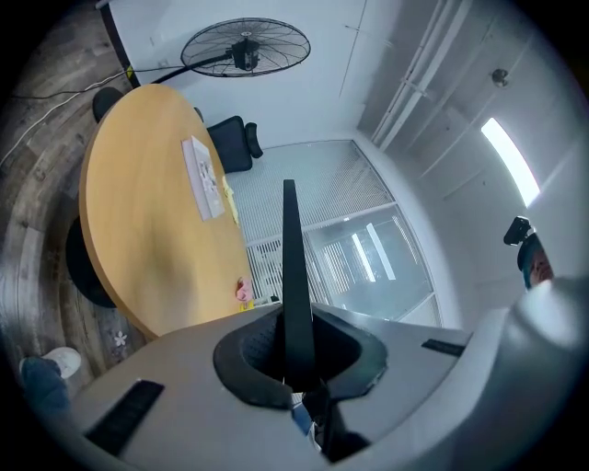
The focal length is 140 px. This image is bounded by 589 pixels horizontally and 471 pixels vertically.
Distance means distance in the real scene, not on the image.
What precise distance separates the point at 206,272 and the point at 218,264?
4.02 inches

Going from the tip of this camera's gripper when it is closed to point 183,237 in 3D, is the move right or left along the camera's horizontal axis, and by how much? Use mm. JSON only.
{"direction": "left", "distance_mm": 270}

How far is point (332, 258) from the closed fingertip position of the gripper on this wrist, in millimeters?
1094

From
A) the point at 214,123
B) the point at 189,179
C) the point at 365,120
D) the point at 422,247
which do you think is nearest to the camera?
the point at 189,179

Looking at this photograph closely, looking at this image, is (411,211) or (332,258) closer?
(332,258)

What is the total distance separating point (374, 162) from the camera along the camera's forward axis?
154.1 centimetres

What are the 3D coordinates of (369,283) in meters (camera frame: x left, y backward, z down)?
(-0.651, -1.097, 0.435)

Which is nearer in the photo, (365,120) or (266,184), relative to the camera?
(266,184)

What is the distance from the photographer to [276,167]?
137.2 centimetres

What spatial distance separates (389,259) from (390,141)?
5.306ft

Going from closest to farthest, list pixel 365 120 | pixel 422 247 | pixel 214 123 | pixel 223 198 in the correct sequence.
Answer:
pixel 223 198, pixel 214 123, pixel 422 247, pixel 365 120

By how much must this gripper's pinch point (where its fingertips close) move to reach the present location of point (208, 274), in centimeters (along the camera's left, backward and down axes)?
(25.6, -24.2, 6.2)

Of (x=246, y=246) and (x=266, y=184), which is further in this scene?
(x=266, y=184)

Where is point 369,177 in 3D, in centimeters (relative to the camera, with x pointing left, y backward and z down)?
(-88.1, -146.8, -68.1)

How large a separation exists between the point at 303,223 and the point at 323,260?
0.365 metres

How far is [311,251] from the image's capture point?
115.2cm

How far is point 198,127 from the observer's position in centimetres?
45.5

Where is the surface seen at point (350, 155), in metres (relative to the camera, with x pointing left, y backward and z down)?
(-0.695, -1.556, -0.994)

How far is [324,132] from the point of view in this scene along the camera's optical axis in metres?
1.623

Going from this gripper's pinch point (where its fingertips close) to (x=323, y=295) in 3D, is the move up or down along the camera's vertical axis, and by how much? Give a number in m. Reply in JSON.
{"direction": "down", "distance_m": 0.438}

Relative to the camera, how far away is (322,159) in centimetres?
147.6

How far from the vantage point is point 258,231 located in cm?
113.3

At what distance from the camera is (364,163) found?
1.542 metres

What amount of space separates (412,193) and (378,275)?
1229 millimetres

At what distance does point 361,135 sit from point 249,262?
7.490 feet

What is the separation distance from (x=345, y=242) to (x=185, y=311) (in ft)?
3.926

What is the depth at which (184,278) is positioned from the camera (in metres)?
0.241
